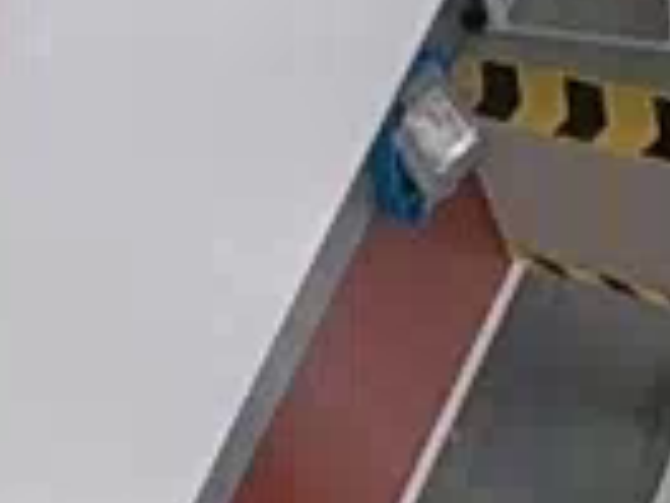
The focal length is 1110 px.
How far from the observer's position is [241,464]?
2149 millimetres

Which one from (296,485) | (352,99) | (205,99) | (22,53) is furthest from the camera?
(296,485)

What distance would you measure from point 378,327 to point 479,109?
53.6 centimetres

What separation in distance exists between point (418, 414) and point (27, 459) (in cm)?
260.9

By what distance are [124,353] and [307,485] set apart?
2.122 metres

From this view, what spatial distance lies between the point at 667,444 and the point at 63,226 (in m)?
6.286

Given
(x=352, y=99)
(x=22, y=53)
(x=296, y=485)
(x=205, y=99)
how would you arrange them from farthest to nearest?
(x=296, y=485), (x=352, y=99), (x=205, y=99), (x=22, y=53)

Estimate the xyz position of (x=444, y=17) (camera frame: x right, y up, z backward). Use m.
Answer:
(0.222, 0.469, -2.305)

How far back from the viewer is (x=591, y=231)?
8.727 feet

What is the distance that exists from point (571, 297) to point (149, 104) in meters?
3.588

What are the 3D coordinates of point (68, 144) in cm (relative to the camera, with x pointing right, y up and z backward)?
(-7.8, 3.1, -32.9)

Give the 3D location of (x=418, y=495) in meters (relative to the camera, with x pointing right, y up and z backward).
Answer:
(0.238, -0.695, -3.088)

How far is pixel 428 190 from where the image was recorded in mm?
2204

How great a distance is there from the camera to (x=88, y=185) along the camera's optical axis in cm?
34.1

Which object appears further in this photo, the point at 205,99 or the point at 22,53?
the point at 205,99

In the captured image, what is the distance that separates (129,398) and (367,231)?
1.976m

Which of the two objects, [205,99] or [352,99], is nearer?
[205,99]

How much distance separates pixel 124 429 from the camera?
15.15 inches

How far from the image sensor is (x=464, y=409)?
10.541 feet

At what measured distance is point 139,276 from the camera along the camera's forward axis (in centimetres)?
37.3

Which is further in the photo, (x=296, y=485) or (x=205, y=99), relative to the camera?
(x=296, y=485)

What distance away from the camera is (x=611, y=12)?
2.275 meters

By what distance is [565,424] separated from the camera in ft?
13.753
